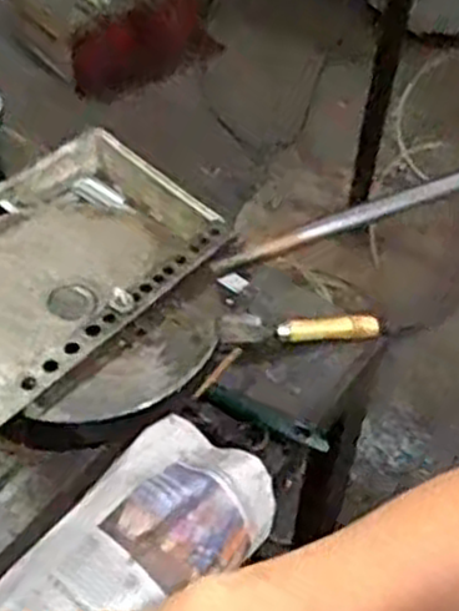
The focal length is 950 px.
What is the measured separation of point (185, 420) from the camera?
70.8cm

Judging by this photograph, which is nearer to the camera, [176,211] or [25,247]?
[25,247]

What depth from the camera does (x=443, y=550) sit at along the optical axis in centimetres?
34.6

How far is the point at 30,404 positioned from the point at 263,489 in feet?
0.702

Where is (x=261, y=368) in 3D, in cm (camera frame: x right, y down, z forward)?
(2.6, 5.1, 77.0)

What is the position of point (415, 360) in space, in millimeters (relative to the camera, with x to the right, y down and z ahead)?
(337, 100, 1703)

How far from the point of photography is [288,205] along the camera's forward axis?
1.934m

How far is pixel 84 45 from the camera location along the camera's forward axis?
7.353 feet

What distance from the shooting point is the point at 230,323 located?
777mm

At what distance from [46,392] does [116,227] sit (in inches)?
5.93

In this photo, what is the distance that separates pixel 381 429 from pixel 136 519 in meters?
1.006

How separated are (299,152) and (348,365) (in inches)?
53.61

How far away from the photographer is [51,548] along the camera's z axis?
2.006ft

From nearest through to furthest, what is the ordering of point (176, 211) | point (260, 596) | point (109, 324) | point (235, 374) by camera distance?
point (260, 596) → point (109, 324) → point (235, 374) → point (176, 211)

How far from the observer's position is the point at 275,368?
76.9 centimetres

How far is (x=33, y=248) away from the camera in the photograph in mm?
658

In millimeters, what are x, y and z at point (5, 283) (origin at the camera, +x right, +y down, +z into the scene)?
(-147, -13, 635)

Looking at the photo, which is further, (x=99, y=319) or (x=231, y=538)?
(x=231, y=538)

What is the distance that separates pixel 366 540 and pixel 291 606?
4.3cm

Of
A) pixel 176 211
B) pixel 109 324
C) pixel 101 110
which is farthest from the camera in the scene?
pixel 101 110

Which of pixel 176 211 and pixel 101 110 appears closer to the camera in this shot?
pixel 176 211

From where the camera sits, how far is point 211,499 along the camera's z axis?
65.8 centimetres

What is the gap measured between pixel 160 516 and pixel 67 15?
178.7 centimetres
